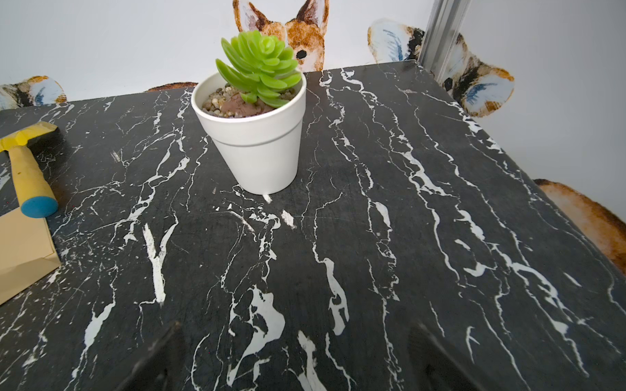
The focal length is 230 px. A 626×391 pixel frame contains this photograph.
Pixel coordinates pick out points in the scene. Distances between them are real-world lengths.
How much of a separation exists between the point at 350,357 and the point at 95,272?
0.211 metres

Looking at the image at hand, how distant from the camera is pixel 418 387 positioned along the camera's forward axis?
8.4cm

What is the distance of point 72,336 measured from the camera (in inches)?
5.87

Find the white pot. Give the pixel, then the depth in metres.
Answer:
(258, 149), 0.178 metres

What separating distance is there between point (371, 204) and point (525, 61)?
0.265 m

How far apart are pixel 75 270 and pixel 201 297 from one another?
0.117 m

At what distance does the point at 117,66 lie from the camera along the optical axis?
1.198ft

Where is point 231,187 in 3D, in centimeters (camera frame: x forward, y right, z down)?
(23.4, -8.5, -0.7)

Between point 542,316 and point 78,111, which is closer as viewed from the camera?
point 542,316

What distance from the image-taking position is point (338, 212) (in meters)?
0.214

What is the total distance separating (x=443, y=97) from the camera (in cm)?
32.9

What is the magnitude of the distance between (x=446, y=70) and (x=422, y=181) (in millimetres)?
289

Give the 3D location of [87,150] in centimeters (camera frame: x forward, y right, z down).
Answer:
(27.2, -28.7, -5.3)

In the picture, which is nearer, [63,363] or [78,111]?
[63,363]

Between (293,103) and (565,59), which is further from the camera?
(565,59)

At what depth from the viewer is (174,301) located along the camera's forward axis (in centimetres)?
16.5

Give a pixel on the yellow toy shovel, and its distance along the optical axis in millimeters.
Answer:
(31, 170), 215 millimeters

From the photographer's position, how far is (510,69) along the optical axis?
0.315 m

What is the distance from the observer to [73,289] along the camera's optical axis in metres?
0.169
